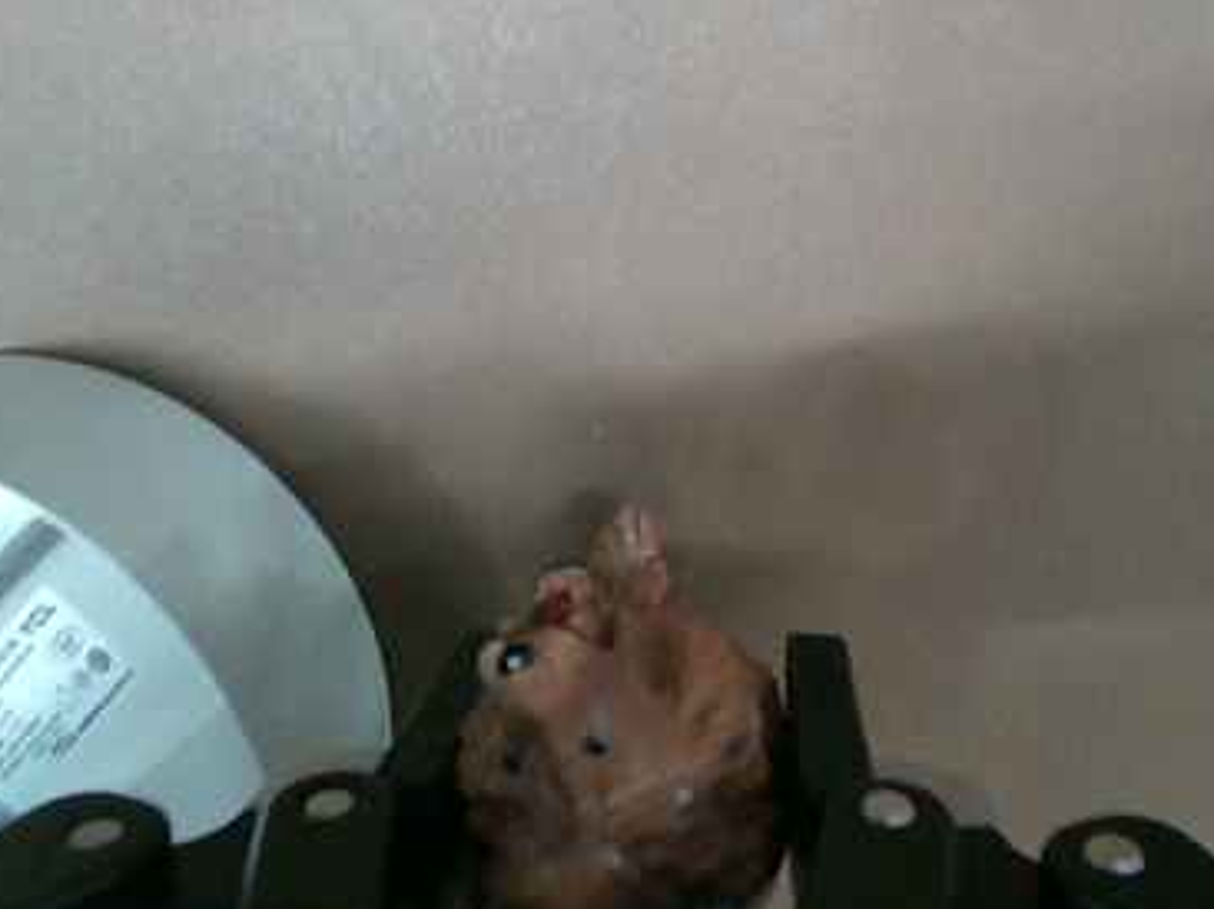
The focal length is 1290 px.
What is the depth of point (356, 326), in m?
0.196
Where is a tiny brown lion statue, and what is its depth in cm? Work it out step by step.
Pixel: (621, 741)
Edge pixels: (459, 781), (774, 781)
Size in the image = 774 - 459 = 315 px
Physical size: about 3.1 cm
Depth = focal length * physical size / size in the image = 1290 * 3.1 / 315 = 12.7 cm
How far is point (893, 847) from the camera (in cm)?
11.3
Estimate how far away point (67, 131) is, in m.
0.194
